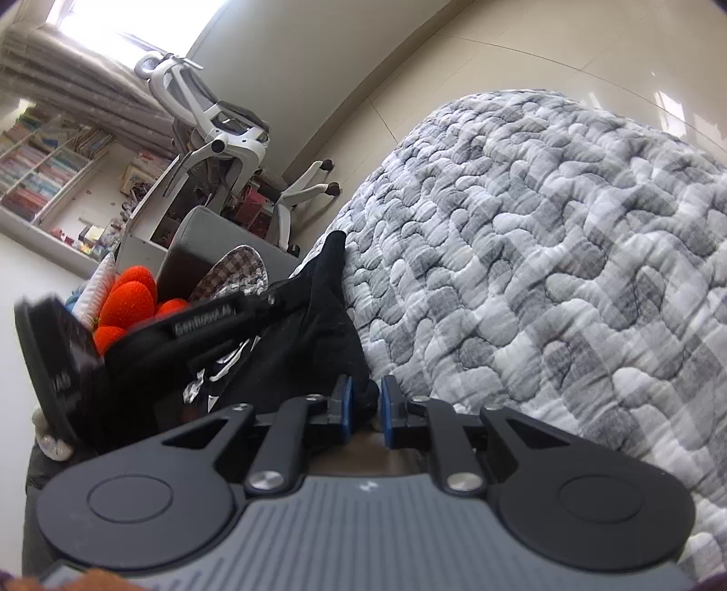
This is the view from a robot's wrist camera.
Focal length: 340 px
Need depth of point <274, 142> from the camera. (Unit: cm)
200.4 centimeters
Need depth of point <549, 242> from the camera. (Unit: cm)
13.4 centimeters
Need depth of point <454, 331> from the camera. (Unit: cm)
15.2 centimeters
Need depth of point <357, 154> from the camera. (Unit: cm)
150.5 centimeters
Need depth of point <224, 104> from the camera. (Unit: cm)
122.0 centimeters
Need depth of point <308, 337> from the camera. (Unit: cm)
21.0 centimeters
